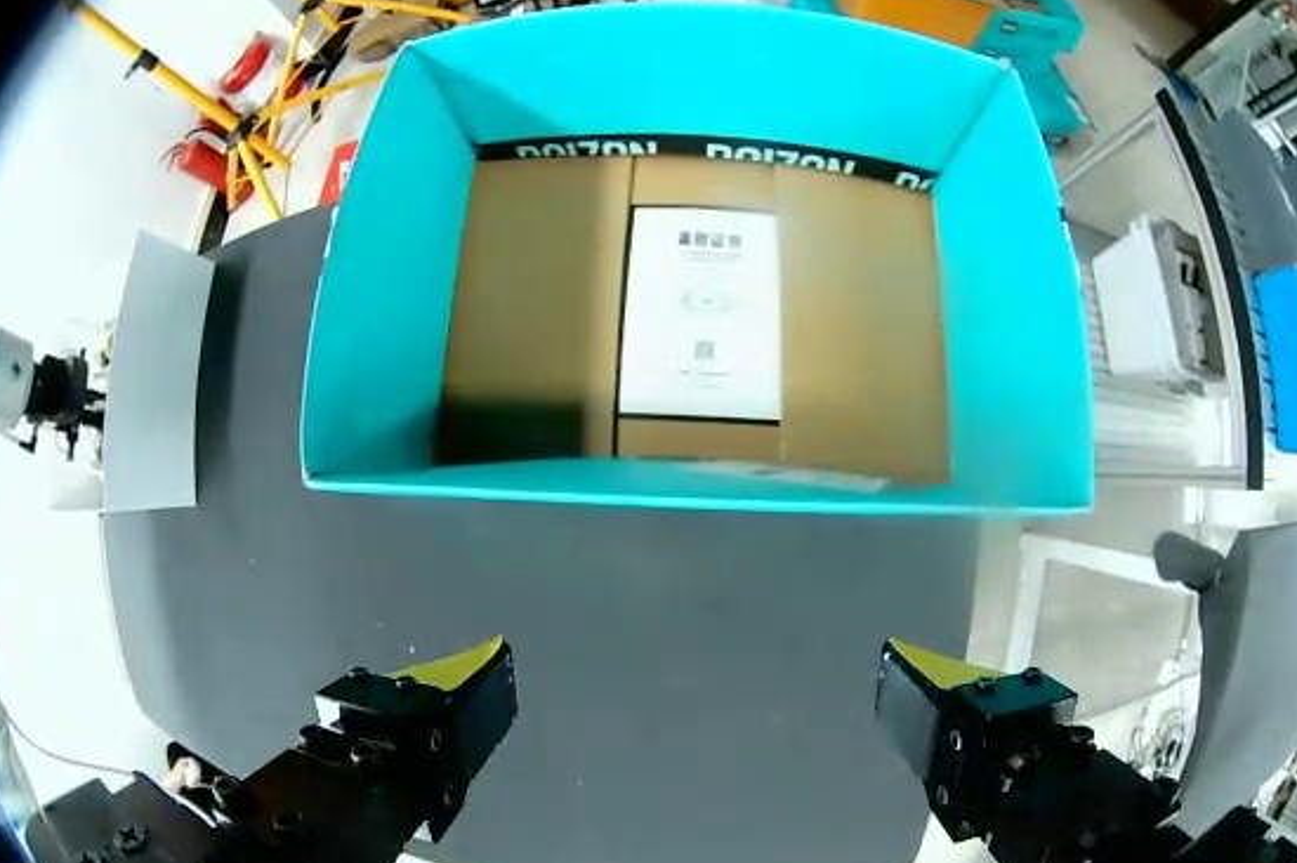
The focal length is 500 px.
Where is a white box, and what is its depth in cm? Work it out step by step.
Pixel: (701, 352)
Edges: (627, 309), (780, 316)
Size in the image = √((780 - 627)² + (316 - 309)²) = 153 px
Physical size ≈ 11.1 cm
Depth = focal length × physical size / size in the image = 500 × 11.1 / 153 = 36.3 cm
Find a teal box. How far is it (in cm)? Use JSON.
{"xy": [784, 81], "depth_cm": 24.6}
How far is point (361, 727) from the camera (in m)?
0.062
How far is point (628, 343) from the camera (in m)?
0.345
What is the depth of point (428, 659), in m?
0.348
